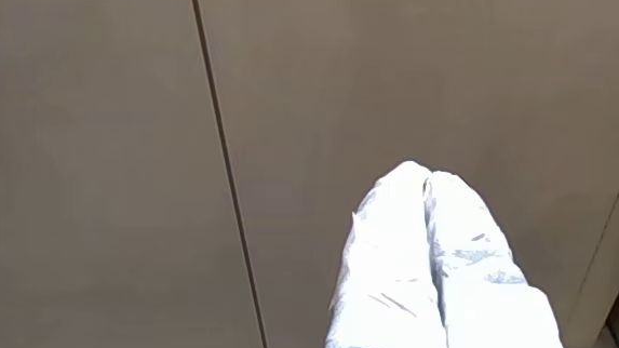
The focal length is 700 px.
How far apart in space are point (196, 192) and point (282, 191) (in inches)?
3.66

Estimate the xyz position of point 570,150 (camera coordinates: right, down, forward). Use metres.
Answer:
(0.302, -0.028, 0.795)

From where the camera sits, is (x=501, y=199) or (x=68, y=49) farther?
(x=501, y=199)

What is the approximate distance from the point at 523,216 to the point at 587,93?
19.5 centimetres

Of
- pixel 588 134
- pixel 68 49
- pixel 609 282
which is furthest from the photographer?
pixel 609 282

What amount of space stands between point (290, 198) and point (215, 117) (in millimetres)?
145

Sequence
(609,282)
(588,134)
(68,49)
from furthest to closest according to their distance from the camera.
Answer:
1. (609,282)
2. (588,134)
3. (68,49)

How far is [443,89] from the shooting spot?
0.707 m

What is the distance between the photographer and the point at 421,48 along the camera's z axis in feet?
2.193

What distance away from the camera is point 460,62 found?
0.685m

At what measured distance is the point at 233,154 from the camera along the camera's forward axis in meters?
0.734

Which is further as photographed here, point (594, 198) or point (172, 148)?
point (594, 198)

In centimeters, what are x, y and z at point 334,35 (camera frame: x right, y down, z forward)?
(2.4, -12.5, 64.7)

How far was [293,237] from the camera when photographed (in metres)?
0.842

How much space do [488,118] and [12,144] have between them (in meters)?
0.473

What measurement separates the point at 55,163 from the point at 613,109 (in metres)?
0.585

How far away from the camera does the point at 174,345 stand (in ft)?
3.200

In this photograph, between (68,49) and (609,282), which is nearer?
(68,49)

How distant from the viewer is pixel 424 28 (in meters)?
0.653

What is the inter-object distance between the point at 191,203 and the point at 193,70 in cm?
17.8

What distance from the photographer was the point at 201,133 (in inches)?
27.93

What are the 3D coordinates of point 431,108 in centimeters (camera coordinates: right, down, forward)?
(12.6, -6.8, 72.4)

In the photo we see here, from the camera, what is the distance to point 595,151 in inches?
31.52
